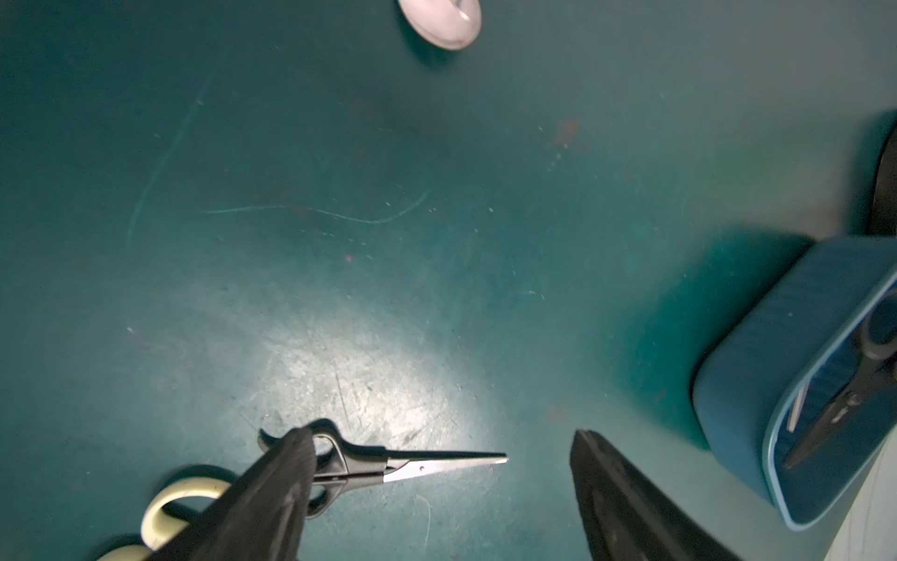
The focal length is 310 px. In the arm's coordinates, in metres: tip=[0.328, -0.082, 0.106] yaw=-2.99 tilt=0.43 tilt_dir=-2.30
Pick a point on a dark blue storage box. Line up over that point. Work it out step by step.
Dark blue storage box: at (747, 379)
Going straight down, the gripper lands at: (389, 331)
Offset right in the picture ≈ 0.269 m
Offset up in the picture ≈ -0.058 m
Picture right, in the arm's axes = (cos(yaw), sin(yaw)) = (cos(-2.99), sin(-2.99)) = (-0.989, -0.151)
Picture up, in the arm's axes = (-sin(yaw), cos(yaw)) = (0.151, -0.989)
Move = offset right × picture right + offset up × picture up = 0.269 × (-0.989, -0.151) + (-0.058) × (0.151, -0.989) = (-0.275, 0.017) m
Goal = tip + move = (0.328, -0.082) + (-0.275, 0.017) = (0.053, -0.065) m
Length of the move = √((-0.275)² + 0.017²) = 0.276 m
Lined up already (within 0.02 m)? 0.276 ≥ 0.02, so no
